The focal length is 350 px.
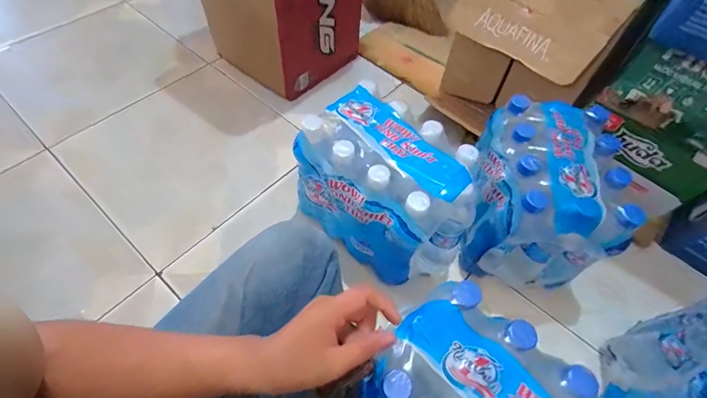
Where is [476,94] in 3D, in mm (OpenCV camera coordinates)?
(308, -261, 880)

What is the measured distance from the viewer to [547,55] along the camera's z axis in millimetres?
618

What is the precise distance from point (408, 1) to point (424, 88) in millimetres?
273

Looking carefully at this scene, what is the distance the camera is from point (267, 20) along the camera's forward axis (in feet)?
2.92

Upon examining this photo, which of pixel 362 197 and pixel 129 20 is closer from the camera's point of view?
pixel 362 197

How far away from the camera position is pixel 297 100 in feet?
2.88

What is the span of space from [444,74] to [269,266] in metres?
0.66

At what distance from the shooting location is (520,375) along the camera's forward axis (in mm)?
344

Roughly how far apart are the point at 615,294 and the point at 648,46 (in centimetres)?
50.9

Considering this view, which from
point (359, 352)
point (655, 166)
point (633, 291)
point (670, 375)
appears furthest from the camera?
point (633, 291)

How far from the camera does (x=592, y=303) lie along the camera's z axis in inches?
31.45

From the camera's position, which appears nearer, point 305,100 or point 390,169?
point 390,169

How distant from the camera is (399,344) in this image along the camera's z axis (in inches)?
14.18

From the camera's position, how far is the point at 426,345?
0.36m

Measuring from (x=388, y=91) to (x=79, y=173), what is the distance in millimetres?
709

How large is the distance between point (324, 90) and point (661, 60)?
0.66 meters

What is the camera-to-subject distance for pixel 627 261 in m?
0.78

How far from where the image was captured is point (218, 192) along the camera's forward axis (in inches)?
32.23

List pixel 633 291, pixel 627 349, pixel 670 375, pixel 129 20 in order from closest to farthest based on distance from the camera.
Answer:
pixel 670 375, pixel 627 349, pixel 633 291, pixel 129 20

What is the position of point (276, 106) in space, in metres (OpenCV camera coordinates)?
(-0.194, -0.233, 0.891)

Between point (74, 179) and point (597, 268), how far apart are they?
3.768 ft

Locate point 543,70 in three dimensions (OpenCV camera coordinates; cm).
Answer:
(33.8, -22.9, 62.7)

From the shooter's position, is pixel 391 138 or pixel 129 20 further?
pixel 129 20
